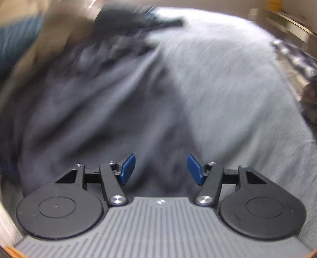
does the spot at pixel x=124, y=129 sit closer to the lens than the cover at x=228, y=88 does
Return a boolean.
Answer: True
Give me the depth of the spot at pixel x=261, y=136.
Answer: Estimated at 19.3 cm.
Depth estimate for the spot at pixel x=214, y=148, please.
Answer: About 18.9 cm.
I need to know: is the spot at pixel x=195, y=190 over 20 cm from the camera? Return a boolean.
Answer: False
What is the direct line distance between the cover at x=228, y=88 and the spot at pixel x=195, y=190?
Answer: My estimate is 21.1 cm.
